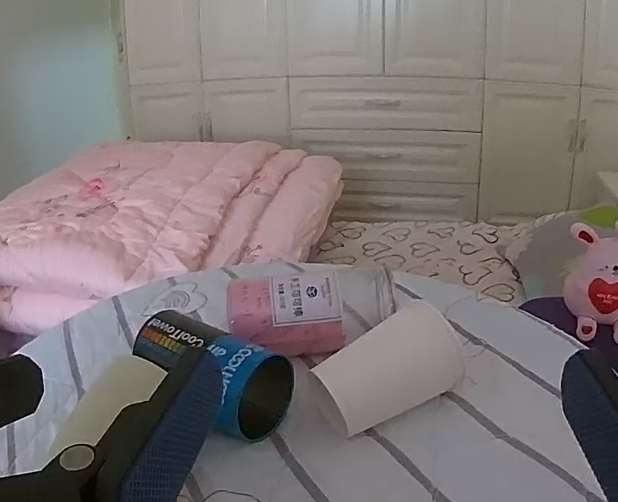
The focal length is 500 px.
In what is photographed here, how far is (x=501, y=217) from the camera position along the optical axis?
78.17 inches

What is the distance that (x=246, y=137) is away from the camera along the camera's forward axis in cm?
212.8

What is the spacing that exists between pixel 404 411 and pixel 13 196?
1.42 meters

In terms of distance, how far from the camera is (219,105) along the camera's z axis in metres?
2.10

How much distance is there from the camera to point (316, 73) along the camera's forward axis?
6.362ft

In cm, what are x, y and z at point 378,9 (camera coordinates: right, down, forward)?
(24.6, -92.9, 176.7)

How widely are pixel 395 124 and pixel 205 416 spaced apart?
6.387 feet

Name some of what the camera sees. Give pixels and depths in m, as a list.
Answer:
- green cup (110, 397): 0.277 m
- paper cup (391, 376): 0.315 m

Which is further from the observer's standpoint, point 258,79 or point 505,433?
point 258,79

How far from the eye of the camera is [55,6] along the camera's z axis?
8.140 feet

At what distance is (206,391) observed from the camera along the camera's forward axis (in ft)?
0.36

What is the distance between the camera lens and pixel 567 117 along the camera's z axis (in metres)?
1.74

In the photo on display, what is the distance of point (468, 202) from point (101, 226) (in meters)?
1.46

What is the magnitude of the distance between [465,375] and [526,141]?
5.645ft

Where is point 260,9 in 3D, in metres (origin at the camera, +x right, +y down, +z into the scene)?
(-0.224, -0.972, 1.878)

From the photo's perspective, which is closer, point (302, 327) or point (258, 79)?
point (302, 327)

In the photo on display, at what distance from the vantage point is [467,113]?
1.85 metres

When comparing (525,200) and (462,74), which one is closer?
(462,74)
